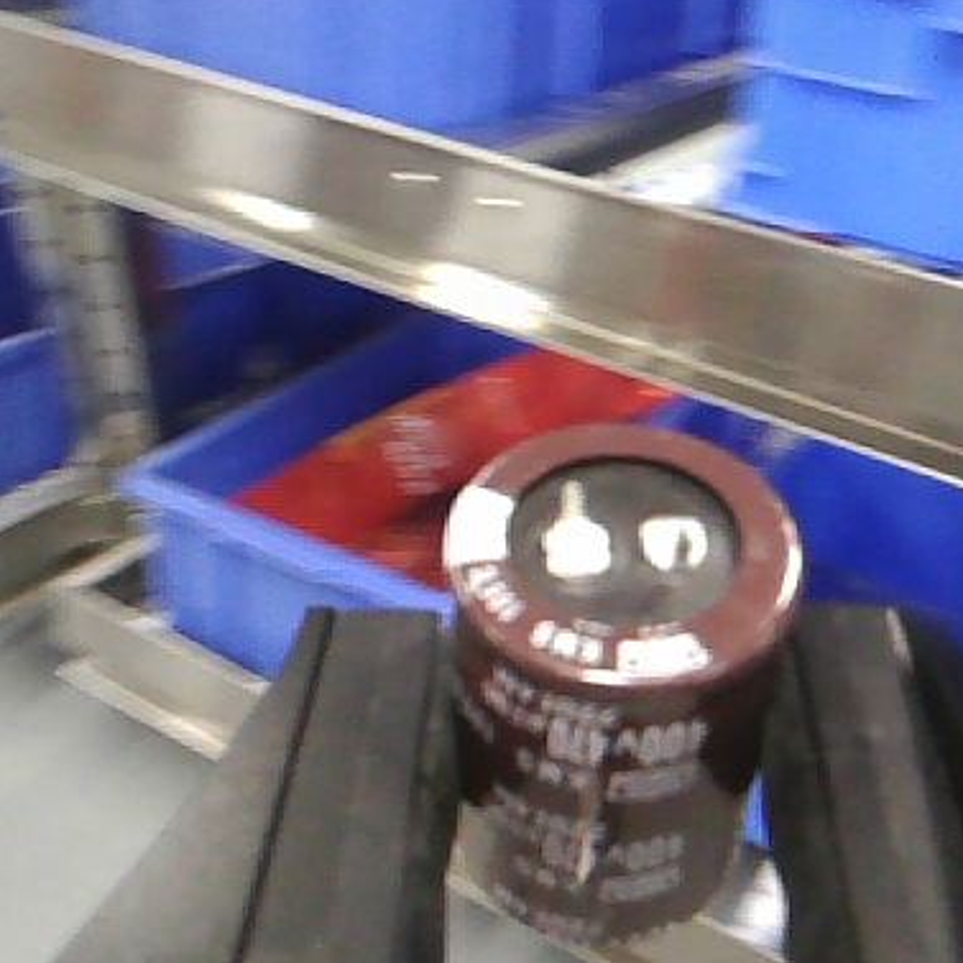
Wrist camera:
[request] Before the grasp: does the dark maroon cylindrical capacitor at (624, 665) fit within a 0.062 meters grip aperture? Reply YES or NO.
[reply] YES
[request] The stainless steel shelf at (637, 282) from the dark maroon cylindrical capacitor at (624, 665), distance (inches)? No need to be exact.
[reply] 23 inches
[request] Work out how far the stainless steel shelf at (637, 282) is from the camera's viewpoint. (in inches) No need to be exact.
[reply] 27 inches
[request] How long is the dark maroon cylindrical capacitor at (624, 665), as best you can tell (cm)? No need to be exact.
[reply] 5 centimeters
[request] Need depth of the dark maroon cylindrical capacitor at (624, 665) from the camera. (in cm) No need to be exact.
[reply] 10 centimeters
